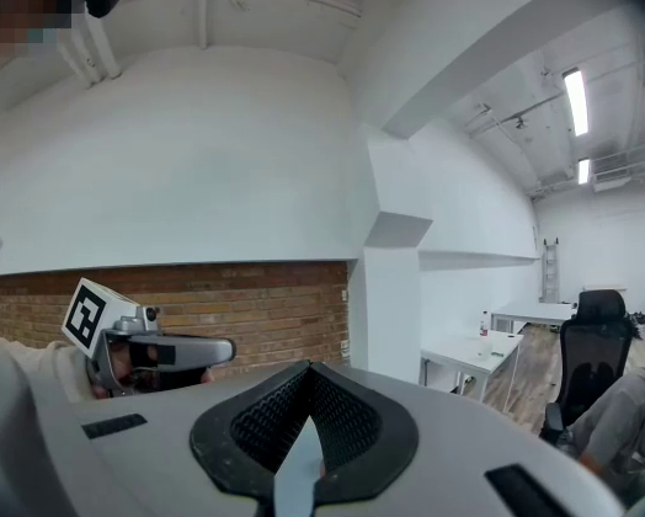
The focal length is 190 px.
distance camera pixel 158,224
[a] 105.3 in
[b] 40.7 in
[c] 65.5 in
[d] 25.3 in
[d]
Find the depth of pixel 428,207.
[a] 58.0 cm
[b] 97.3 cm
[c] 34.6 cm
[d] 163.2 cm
[b]
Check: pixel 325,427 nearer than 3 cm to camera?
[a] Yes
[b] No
[b]
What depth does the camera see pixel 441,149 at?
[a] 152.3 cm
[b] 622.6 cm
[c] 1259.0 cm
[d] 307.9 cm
[a]
